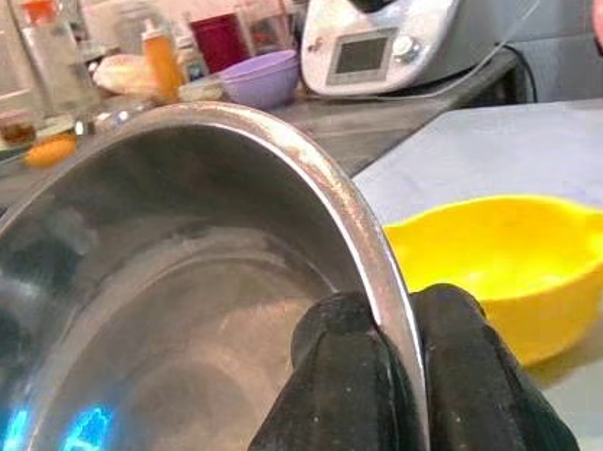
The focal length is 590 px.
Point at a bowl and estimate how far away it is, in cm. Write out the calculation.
Location: (263, 80)
Edges: (229, 94), (299, 71)
Size in pixels = sqrt((299 - 229)**2 + (94 - 71)**2) = 74 px
Physical size ~ 12.9 cm
Distance = focal length * physical size / size in pixels = 590 * 12.9 / 74 = 102.9 cm
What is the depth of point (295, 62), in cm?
102.4
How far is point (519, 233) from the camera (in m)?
0.317
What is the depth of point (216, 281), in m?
0.155
